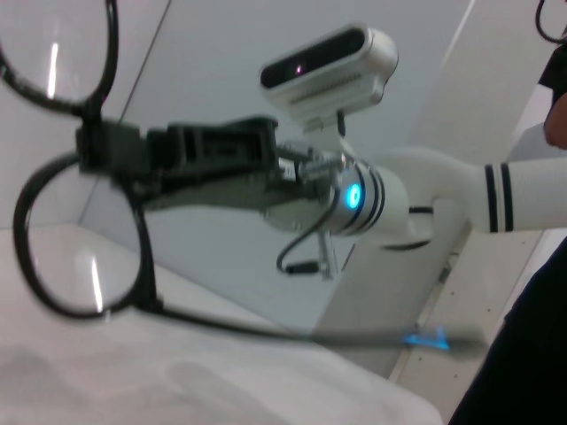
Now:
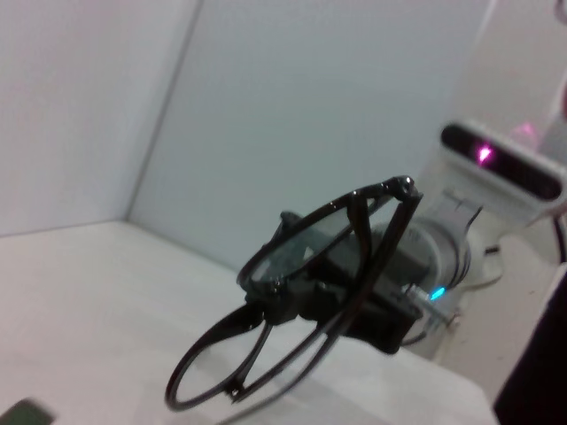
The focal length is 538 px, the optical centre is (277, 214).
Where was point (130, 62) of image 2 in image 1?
[88, 56]
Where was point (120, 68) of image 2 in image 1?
[76, 62]
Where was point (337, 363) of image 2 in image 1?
[295, 378]
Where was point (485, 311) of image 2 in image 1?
[446, 327]
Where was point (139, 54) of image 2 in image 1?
[98, 48]
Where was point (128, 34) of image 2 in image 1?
[86, 26]
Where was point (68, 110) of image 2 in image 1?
[17, 102]
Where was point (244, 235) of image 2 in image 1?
[203, 242]
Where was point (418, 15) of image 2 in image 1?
[387, 25]
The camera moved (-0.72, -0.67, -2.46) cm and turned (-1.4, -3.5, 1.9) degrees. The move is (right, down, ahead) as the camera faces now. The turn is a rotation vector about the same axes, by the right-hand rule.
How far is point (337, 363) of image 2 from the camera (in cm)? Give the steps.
Match in image 1: (295, 378)
Lens distortion: small
With the camera's turn undone = (295, 378) rotated by (1.4, 3.5, -1.9) degrees = (333, 363)
Shift in x = 333 - 337 = -4 px, too small to triangulate
Depth by eye: about 63.6 cm
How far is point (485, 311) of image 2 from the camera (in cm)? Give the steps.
Match in image 1: (446, 327)
Lens distortion: small
With the camera's turn undone = (446, 327) rotated by (1.4, 3.5, -1.9) degrees = (485, 309)
Shift in y = 309 - 311 = -2 px, too small to triangulate
Depth by eye: about 175.8 cm
